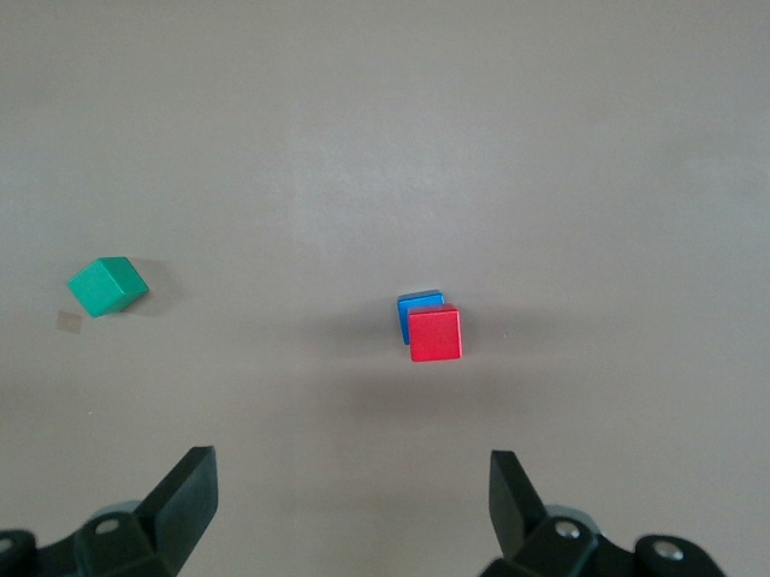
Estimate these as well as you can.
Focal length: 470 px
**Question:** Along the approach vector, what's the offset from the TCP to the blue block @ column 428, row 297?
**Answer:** 0.345 m

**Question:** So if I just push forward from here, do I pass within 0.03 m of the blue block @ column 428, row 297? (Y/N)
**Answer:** N

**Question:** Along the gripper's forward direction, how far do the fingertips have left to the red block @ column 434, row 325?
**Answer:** 0.285 m

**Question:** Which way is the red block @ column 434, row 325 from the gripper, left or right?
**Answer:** right

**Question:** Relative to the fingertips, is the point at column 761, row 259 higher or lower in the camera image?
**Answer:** higher

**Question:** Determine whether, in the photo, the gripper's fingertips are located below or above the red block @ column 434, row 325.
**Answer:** below

